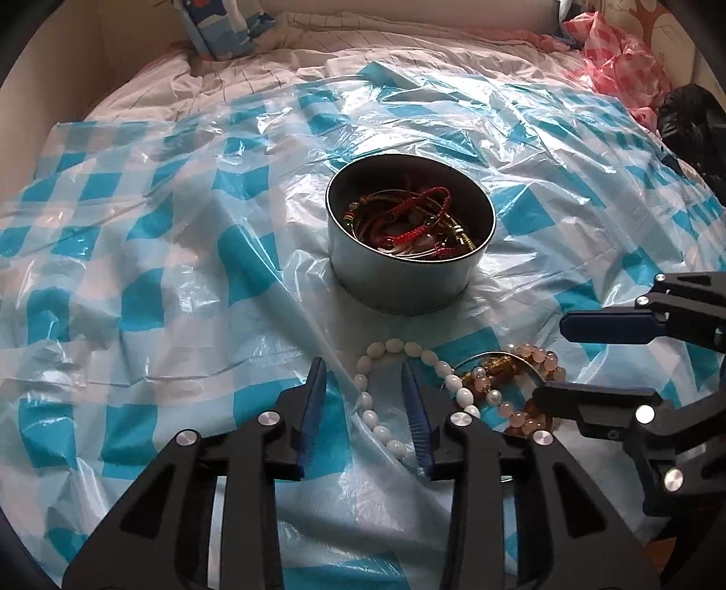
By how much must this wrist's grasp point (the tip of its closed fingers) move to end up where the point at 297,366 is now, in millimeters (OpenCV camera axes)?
(-32, 1, 6)

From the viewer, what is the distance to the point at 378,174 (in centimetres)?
17.7

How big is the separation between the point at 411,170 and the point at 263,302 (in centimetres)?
13.0

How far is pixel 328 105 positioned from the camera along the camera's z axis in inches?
13.25

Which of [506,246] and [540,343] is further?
[506,246]

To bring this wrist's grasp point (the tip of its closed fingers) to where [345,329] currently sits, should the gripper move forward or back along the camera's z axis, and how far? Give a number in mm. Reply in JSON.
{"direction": "forward", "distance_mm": 23}

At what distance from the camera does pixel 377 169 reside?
0.573 feet

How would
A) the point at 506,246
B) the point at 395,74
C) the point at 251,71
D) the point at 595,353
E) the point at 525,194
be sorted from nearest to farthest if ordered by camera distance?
1. the point at 595,353
2. the point at 506,246
3. the point at 525,194
4. the point at 395,74
5. the point at 251,71

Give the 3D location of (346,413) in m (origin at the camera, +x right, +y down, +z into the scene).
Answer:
(-0.006, 0.055, 0.122)

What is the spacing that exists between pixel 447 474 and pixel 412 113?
1.257ft

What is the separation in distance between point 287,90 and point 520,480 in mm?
559

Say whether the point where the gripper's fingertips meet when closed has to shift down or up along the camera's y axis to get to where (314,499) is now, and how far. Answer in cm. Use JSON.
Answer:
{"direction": "down", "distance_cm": 5.4}

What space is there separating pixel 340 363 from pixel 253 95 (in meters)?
0.495

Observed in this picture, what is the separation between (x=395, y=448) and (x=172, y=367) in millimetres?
133

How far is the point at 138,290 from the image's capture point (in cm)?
16.6

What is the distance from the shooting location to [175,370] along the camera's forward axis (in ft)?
0.444

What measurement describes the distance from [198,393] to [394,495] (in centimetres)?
11.3

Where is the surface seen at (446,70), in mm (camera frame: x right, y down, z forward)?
(189, -496, 447)

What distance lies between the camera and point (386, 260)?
12.6 centimetres

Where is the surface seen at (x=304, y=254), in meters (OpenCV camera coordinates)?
(-0.037, -0.027, 0.180)

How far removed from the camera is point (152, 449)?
0.363 feet

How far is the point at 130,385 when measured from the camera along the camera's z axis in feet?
0.419

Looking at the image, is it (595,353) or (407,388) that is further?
(595,353)

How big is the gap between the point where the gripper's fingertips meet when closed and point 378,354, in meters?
0.020

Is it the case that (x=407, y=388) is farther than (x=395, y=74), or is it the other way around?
(x=395, y=74)

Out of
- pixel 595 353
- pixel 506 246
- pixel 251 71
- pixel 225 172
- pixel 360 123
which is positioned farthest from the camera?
pixel 251 71

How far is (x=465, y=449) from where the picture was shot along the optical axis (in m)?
0.064
